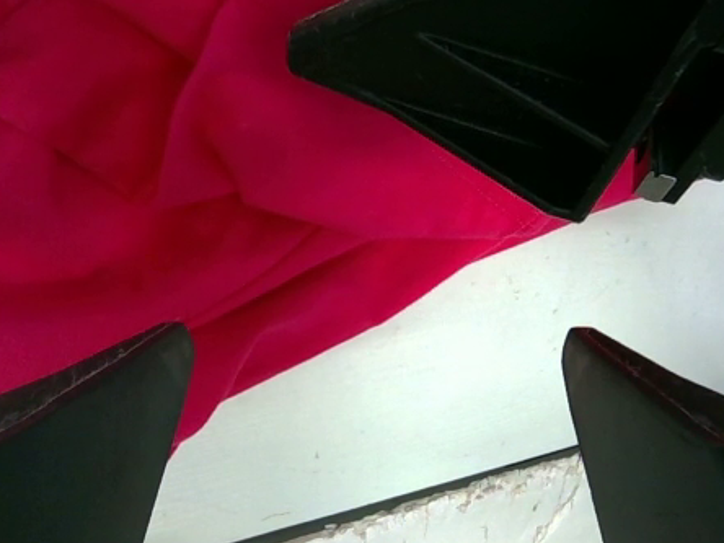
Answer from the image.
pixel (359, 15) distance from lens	14 centimeters
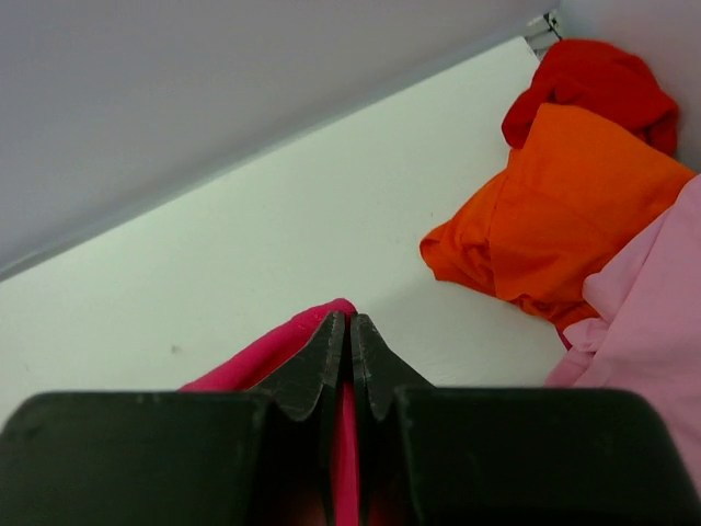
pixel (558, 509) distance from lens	3 centimeters
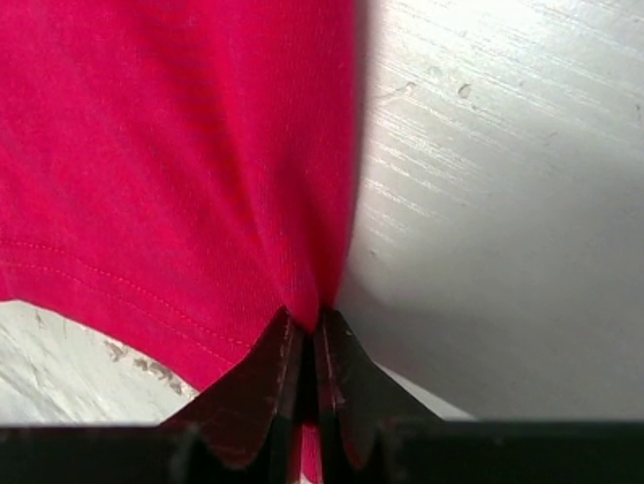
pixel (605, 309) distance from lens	11 centimeters
